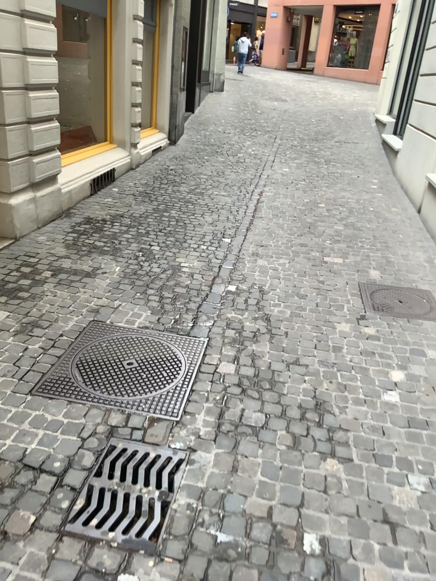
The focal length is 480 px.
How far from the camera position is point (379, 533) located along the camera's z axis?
6.24ft

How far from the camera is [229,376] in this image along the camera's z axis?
2807mm

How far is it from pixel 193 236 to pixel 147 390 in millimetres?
2433

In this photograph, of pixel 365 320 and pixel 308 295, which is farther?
pixel 308 295

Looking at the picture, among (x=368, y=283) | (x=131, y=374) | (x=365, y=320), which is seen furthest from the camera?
(x=368, y=283)

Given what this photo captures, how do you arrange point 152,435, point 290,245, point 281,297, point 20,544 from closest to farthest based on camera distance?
1. point 20,544
2. point 152,435
3. point 281,297
4. point 290,245

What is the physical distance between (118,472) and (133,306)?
153cm

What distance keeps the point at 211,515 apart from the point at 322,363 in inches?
52.3

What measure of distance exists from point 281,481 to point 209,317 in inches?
59.0

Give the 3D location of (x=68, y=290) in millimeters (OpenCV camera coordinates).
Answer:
(-1108, 47, 3588)

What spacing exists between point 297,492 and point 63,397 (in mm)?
1264

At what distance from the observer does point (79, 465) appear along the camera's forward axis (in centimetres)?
212

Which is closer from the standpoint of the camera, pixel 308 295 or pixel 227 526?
pixel 227 526

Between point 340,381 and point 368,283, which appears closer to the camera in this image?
point 340,381

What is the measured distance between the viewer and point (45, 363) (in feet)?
9.03

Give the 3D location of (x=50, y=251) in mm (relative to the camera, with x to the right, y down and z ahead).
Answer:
(-1458, -281, 4207)

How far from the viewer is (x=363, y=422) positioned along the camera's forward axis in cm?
251

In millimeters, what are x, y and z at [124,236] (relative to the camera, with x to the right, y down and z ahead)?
(-892, -466, 4664)

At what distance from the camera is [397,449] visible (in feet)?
7.66

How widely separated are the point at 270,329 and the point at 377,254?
194cm

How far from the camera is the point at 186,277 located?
400 cm

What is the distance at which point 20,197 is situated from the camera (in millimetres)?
4355

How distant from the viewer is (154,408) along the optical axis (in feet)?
8.21
